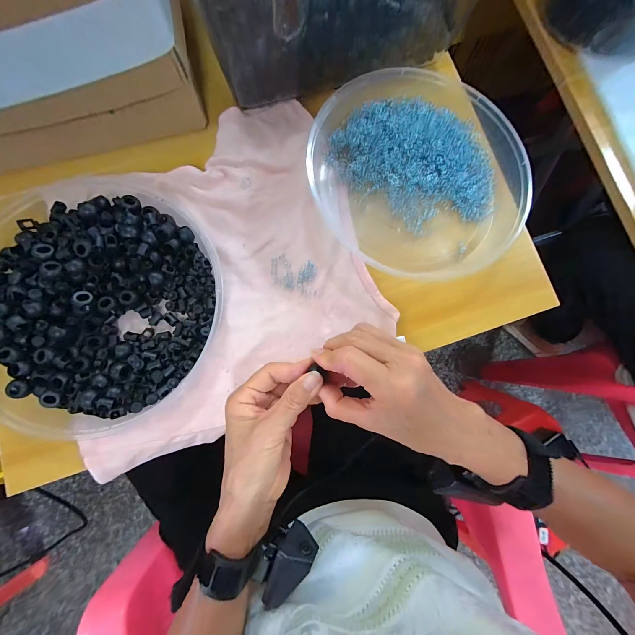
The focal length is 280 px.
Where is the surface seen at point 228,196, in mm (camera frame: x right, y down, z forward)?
(-98, -134, 306)

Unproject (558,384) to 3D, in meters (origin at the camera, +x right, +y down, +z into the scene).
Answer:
(0.599, 0.166, 0.686)

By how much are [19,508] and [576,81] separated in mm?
1446

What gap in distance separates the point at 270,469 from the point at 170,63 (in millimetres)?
358

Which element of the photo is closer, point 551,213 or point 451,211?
point 451,211

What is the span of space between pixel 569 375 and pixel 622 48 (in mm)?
600

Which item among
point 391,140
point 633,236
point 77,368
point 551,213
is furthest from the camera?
point 551,213

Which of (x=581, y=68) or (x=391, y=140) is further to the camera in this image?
(x=581, y=68)

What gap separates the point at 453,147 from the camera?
0.30 metres

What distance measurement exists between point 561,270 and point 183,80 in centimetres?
83.4

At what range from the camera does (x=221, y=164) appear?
1.003ft

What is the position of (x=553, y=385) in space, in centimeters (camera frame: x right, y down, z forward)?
(59.7, 17.3, 70.0)

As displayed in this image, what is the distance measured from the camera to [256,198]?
12.17 inches

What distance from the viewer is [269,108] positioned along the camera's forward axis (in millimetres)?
322

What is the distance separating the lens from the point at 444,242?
30.9 cm

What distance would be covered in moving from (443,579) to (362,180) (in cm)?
36.9

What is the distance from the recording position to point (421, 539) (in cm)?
28.8

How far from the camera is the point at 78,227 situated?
264mm

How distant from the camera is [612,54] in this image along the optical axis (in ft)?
1.32

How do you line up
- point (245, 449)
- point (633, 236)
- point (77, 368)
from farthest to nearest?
point (633, 236)
point (77, 368)
point (245, 449)

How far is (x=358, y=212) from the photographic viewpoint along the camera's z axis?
308 millimetres

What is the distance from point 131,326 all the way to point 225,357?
10.2 centimetres
